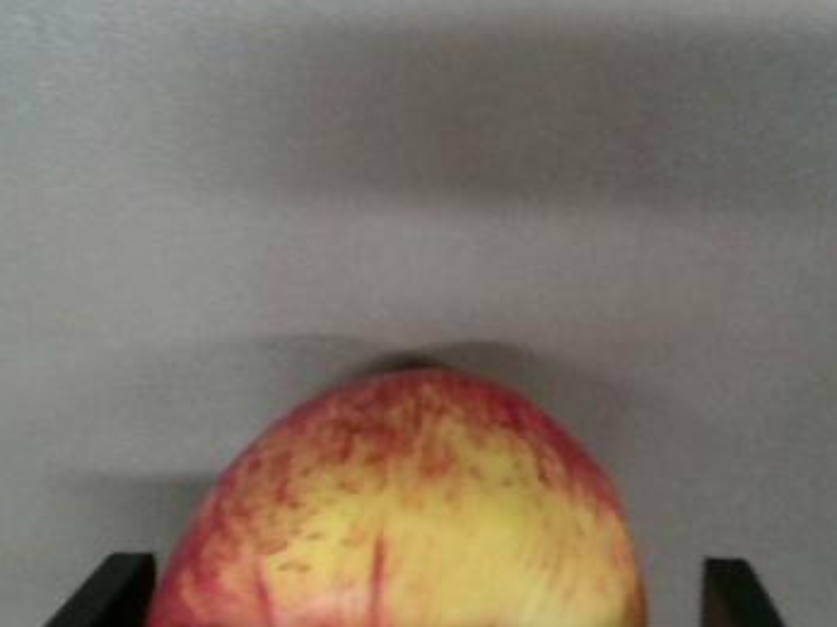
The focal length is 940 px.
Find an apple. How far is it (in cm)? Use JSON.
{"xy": [396, 625], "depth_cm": 11.1}
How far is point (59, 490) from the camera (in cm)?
17.4
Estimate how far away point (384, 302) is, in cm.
16.8
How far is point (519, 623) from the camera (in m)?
0.113
